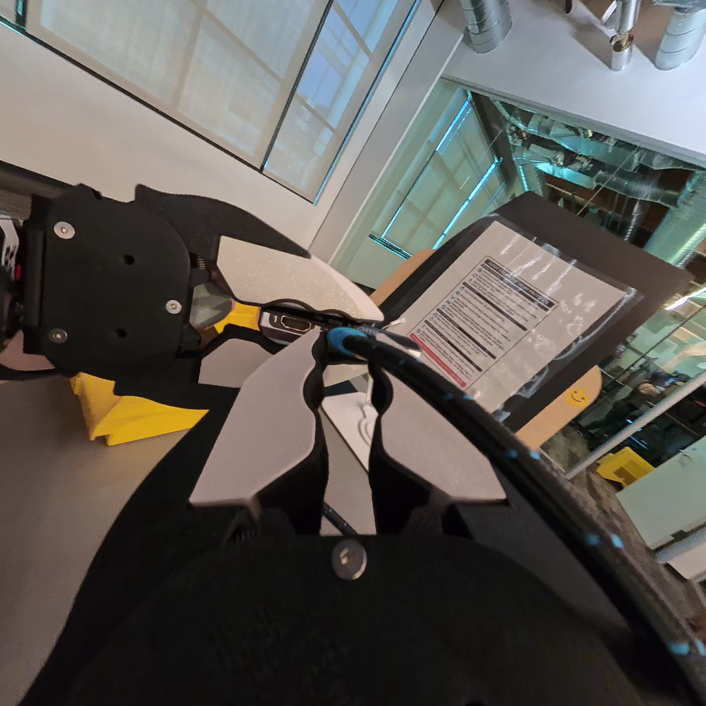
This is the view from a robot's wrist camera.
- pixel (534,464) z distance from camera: 7 cm
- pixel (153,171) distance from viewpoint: 232 cm
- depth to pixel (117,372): 13 cm
